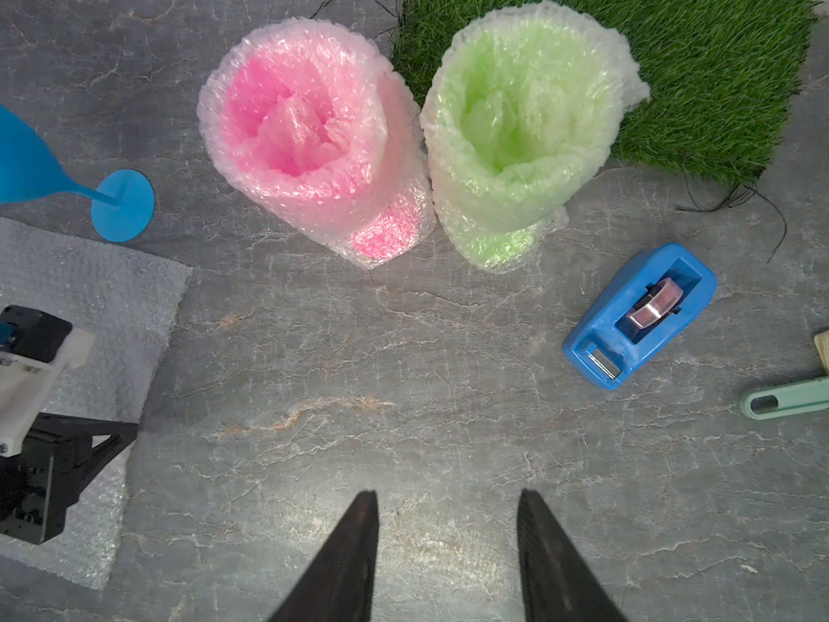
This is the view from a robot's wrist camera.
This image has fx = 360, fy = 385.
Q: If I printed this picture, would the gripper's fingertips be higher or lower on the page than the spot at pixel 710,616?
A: In the picture, the gripper's fingertips appear higher than the spot at pixel 710,616.
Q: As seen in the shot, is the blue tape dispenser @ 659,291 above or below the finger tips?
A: The blue tape dispenser @ 659,291 appears above the finger tips in the shot.
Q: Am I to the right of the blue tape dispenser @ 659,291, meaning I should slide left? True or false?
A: False
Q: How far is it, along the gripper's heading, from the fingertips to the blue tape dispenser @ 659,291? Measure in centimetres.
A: The blue tape dispenser @ 659,291: 18.4 cm.
